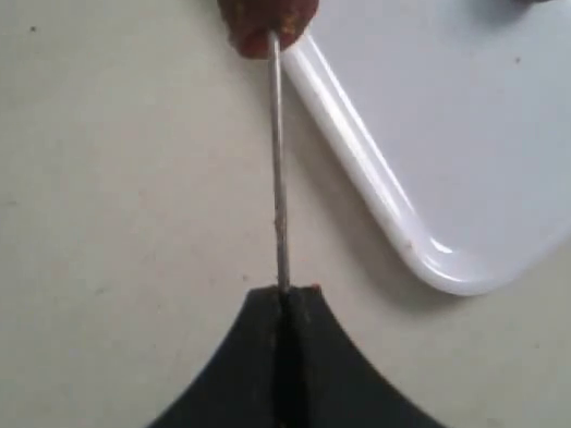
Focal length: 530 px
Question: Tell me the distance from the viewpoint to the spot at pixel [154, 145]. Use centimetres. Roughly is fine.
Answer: 21cm.

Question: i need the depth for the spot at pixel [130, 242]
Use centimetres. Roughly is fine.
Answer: 20cm.

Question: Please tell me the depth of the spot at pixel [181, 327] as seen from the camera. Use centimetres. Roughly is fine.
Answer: 20cm.

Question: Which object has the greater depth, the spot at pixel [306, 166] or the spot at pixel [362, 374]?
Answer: The spot at pixel [306, 166].

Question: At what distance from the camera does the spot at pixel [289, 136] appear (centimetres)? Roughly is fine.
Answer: 21cm.

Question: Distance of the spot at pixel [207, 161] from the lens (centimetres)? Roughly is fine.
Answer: 21cm.

